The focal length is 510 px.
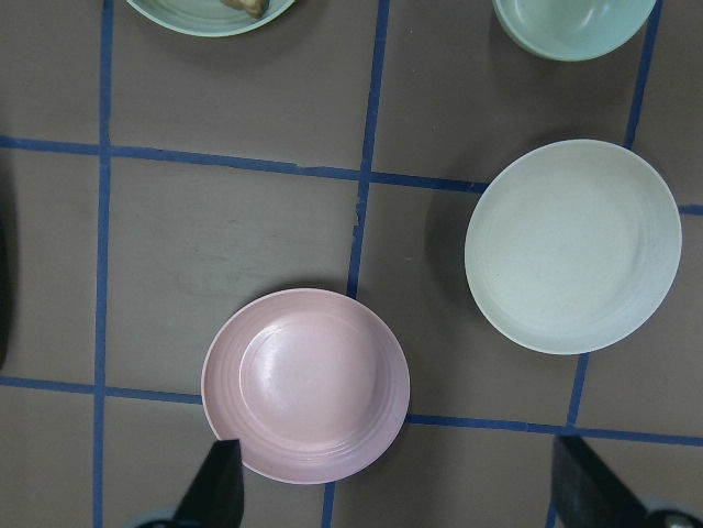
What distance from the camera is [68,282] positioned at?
496mm

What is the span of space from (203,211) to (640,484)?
1.775 feet

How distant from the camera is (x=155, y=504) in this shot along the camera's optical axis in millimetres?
544

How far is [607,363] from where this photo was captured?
52.1 cm

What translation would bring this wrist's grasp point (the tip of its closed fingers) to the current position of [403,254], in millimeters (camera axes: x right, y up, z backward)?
(36, 69, -338)

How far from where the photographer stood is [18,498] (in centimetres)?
54.0

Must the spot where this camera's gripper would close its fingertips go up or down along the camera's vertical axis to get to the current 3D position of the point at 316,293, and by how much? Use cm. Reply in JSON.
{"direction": "up", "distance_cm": 3.2}

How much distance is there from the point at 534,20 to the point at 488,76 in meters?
0.059

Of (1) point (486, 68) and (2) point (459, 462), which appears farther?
(2) point (459, 462)

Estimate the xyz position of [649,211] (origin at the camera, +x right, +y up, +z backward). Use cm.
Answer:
(27.6, 5.1, -47.6)

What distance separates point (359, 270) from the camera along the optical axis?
50.1 centimetres

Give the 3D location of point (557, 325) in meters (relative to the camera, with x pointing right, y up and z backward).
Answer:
(0.201, -0.058, -0.504)

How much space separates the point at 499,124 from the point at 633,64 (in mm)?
133

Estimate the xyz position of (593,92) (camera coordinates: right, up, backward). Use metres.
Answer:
(0.222, 0.160, -0.471)

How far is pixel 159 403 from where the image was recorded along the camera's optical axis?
0.523 meters

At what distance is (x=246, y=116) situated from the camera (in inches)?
18.52

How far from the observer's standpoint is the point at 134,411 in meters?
0.524

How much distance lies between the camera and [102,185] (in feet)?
1.575

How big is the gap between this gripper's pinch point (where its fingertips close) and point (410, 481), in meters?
0.424

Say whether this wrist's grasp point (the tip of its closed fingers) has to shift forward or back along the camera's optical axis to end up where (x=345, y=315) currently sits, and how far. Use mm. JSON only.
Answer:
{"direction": "forward", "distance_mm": 340}

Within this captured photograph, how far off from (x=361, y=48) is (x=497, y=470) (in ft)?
1.463

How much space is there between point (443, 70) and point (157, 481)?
1.654ft

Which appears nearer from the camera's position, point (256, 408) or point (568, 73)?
point (568, 73)

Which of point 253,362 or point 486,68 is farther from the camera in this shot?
point 253,362

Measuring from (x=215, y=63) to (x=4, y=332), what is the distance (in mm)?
337
